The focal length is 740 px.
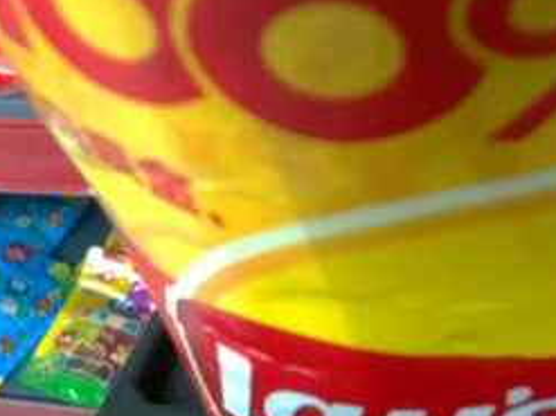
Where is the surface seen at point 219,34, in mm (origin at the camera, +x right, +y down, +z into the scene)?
(-3, -9, 39)

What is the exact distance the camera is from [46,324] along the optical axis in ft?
2.531

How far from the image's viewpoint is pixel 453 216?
4.4 cm

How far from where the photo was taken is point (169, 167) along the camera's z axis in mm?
47

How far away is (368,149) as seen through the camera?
42 millimetres

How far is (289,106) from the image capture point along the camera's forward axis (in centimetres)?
4.1

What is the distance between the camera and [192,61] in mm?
41

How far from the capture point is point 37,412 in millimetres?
726

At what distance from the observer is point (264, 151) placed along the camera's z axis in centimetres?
4.3

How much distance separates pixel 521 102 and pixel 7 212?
2.919 ft

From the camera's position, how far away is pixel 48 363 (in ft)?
2.420

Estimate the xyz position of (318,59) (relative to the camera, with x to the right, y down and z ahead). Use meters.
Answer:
(0.002, -0.008, 0.038)

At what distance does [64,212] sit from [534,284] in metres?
0.855

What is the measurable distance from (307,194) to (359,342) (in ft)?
0.045

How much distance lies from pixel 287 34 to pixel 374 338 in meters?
0.024

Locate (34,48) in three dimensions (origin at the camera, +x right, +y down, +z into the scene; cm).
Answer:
(-1.4, -0.9, 4.5)

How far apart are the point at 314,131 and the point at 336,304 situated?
1.5 cm
